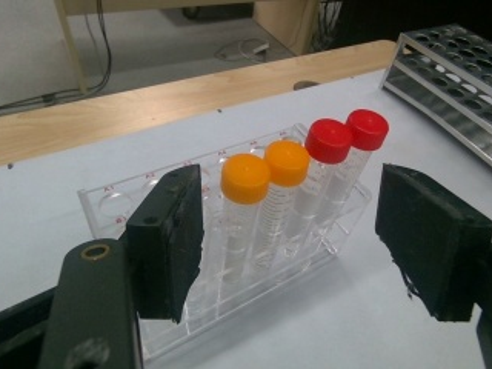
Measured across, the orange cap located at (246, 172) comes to 2.0 centimetres.
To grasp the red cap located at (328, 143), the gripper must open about 2.0 centimetres.
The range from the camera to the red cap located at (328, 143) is 15.0 centimetres.
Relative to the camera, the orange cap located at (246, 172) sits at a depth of 13.9 centimetres.
